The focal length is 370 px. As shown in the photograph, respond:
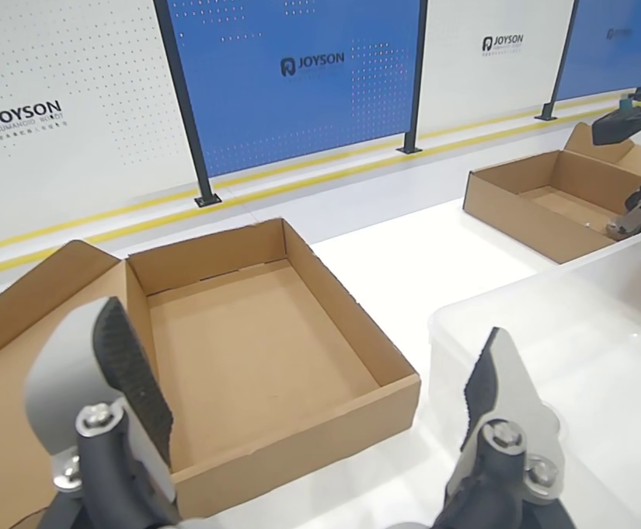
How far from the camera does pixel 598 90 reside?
314.5 centimetres

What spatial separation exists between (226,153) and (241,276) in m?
1.697

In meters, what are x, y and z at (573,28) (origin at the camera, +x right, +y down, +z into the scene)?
(1.739, -1.626, 2.727)

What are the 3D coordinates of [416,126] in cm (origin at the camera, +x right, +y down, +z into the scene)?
(61.1, -87.6, 252.8)

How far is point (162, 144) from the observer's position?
1.872 m

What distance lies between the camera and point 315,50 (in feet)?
6.622

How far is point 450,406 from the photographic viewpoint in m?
0.307

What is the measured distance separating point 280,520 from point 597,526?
0.210 m

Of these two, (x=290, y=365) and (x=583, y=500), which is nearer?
(x=583, y=500)

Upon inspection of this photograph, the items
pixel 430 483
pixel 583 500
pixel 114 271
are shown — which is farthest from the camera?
pixel 114 271

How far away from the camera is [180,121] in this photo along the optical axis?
1864 mm

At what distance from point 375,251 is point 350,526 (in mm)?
380

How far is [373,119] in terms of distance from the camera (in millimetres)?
2389

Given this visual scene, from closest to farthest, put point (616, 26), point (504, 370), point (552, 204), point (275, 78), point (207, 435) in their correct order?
point (504, 370)
point (207, 435)
point (552, 204)
point (275, 78)
point (616, 26)

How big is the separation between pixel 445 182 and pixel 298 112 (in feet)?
2.960

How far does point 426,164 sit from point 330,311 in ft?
7.011

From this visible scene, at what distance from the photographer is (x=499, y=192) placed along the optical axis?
0.577m

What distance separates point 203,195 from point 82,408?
2134 mm

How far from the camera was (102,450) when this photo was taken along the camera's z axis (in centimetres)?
7.1

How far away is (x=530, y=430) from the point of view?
8.5cm

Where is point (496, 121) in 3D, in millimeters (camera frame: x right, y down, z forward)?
(1259, -1023, 2869)

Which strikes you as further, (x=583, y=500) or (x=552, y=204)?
(x=552, y=204)

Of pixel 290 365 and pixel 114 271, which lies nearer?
pixel 290 365
